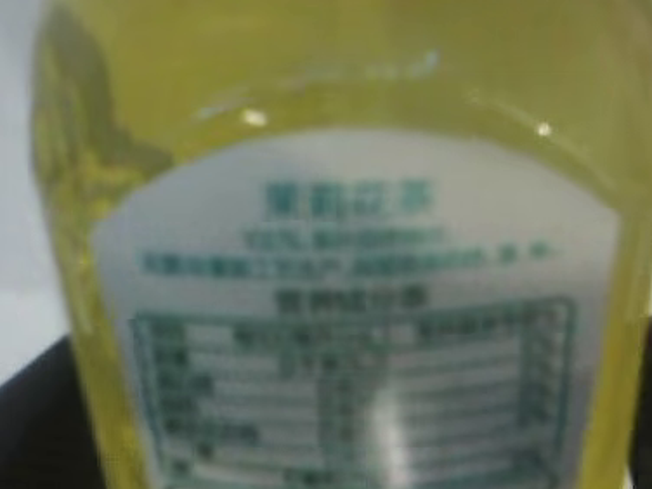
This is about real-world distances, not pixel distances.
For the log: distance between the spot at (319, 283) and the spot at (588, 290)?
Approximately 0.023 m
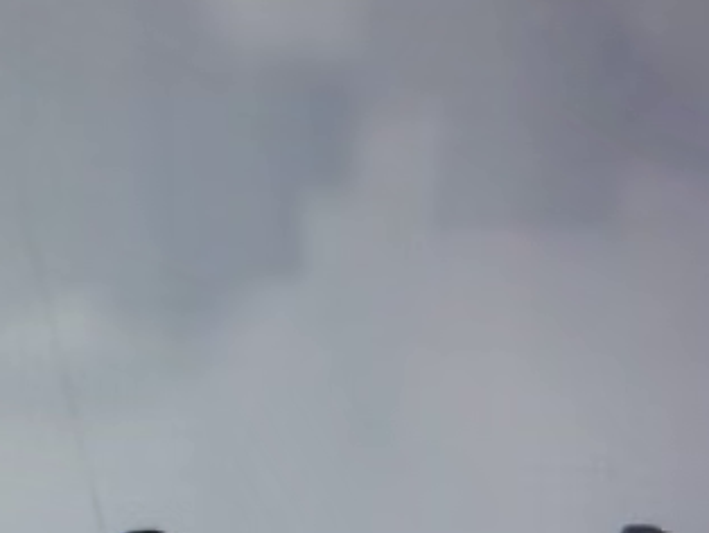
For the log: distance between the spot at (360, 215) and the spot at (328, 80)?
Approximately 0.025 m
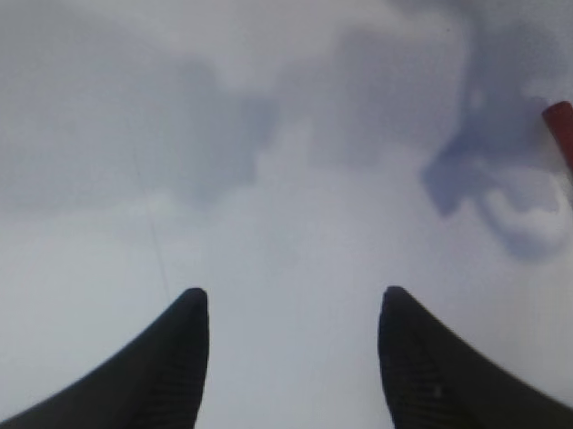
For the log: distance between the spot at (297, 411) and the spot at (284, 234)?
Approximately 0.094 m
